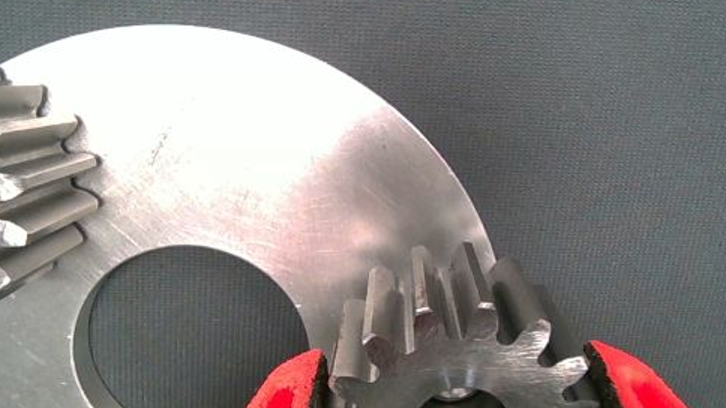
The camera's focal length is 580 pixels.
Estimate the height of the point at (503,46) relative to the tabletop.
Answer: 0.0 in
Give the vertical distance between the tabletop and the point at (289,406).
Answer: 2.0 in
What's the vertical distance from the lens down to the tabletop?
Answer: 4.8 in
